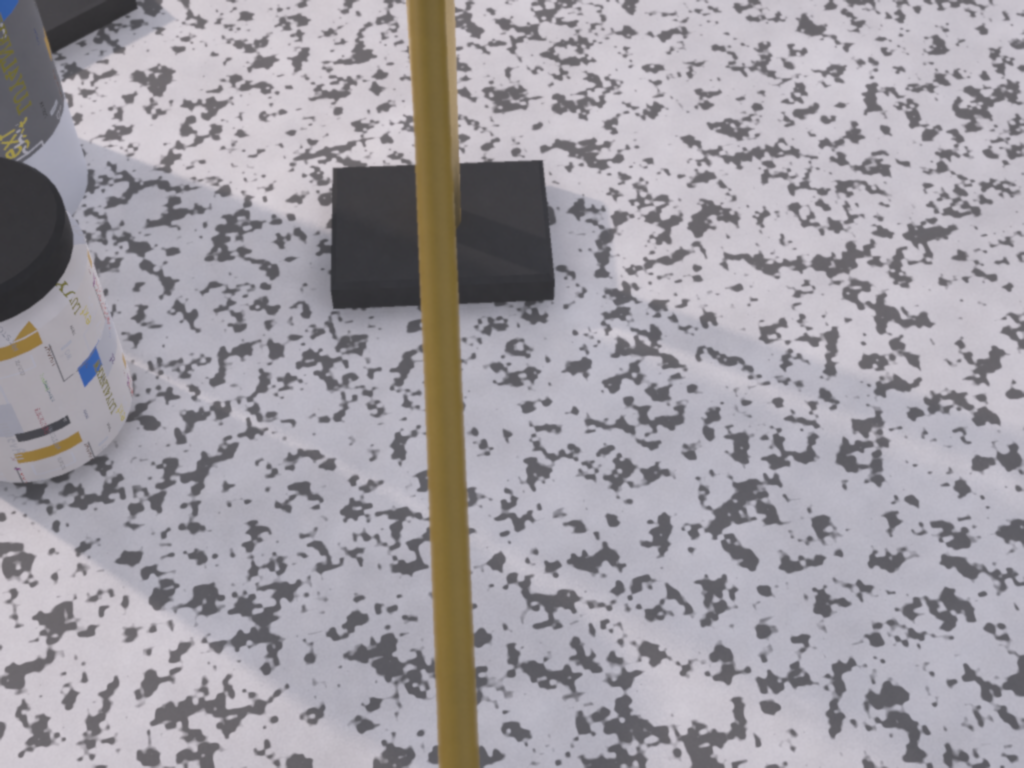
### Is it the case that pixel (465, 168) lies farther from the camera than pixel (18, 233)?
yes

### Which of these is closer to the viewer: pixel (494, 79) or pixel (22, 308)?
pixel (22, 308)

### In this picture, how far from the camera is pixel (953, 139)?
approx. 0.606m

